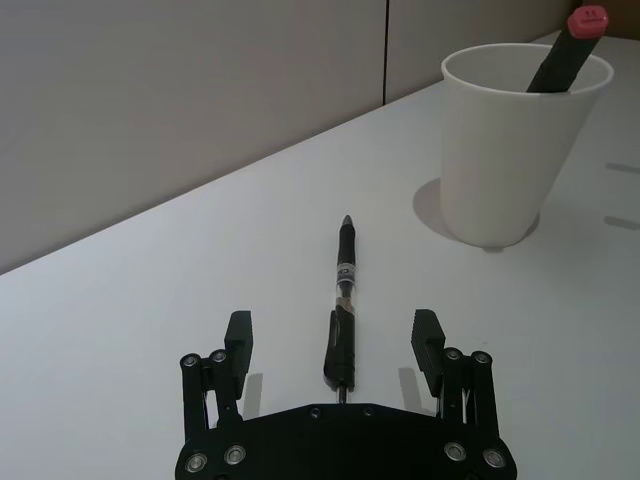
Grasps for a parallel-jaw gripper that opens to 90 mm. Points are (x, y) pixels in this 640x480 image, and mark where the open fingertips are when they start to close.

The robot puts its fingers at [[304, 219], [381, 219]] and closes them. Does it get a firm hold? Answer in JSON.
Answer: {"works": false, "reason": "off_balance"}

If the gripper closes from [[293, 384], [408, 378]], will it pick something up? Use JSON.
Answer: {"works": false, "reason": "off_balance"}

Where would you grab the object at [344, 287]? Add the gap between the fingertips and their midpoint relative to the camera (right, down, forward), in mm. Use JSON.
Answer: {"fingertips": [[319, 293], [372, 294]], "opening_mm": 33, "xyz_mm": [17, 33, 250]}

